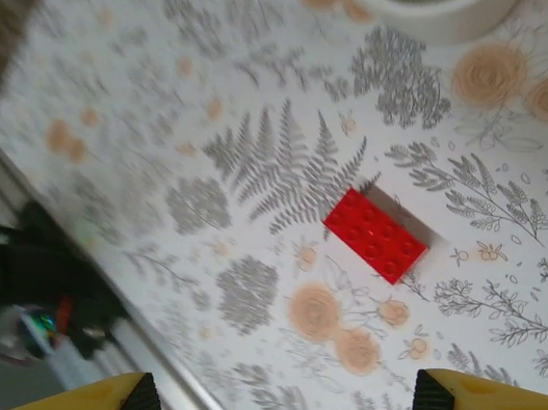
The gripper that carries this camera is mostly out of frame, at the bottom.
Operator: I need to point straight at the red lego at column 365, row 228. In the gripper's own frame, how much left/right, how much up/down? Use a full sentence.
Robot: The alignment correction needed for the red lego at column 365, row 228 in the end effector's frame is 5.4 cm to the right and 3.5 cm down.
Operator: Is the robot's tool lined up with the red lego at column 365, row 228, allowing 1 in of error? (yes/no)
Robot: no
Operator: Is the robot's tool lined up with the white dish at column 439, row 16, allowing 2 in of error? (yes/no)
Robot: no
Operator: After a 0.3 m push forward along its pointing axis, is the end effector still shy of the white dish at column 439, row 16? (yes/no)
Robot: no
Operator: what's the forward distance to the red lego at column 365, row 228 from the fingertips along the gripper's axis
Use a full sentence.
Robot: Depth-wise, along the approach, the red lego at column 365, row 228 lies in front of the fingers by 16.9 cm.
